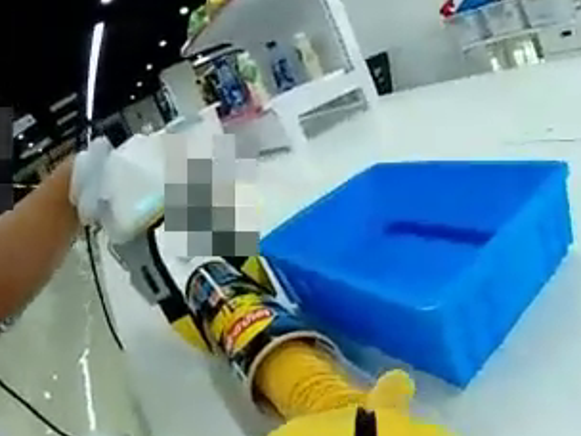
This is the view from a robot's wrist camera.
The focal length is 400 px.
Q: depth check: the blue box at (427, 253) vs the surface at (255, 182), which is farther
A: The surface at (255, 182).
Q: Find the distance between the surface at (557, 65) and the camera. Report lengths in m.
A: 0.826 metres.
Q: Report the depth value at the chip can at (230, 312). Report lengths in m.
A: 0.293 metres.
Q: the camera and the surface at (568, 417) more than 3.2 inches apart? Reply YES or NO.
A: YES.
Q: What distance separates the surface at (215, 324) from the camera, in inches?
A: 11.9 inches.
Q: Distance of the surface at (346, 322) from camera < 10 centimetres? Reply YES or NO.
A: NO.
